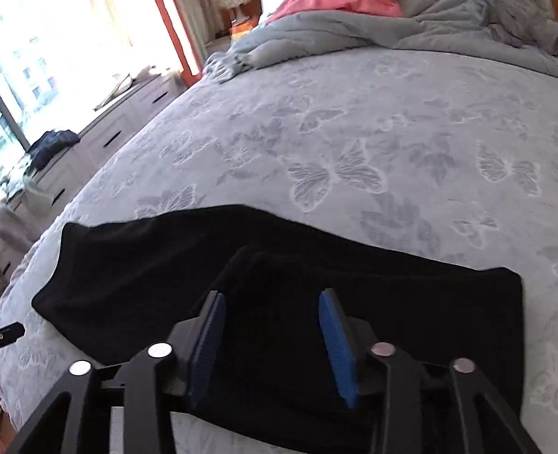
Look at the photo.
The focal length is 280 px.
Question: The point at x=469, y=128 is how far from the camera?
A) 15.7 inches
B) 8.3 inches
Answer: A

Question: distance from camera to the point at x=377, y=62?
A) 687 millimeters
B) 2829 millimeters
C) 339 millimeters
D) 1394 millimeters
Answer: A

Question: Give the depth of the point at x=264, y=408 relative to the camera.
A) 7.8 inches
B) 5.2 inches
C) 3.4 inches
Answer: A

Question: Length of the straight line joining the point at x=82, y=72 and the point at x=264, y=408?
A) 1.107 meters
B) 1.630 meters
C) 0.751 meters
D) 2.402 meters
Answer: D

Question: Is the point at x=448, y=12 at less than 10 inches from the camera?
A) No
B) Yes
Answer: A

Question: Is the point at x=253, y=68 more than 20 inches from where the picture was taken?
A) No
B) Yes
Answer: B

